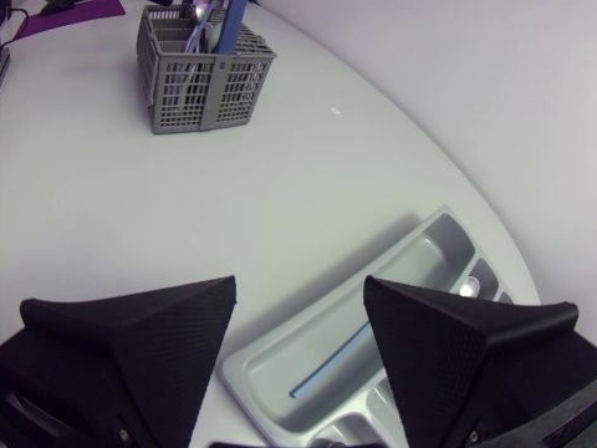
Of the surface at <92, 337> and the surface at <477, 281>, the surface at <477, 281> is lower.
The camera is twenty-five centimetres above the table.
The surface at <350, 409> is four centimetres above the table.
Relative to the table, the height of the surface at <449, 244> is three centimetres.
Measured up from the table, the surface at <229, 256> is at zero centimetres.
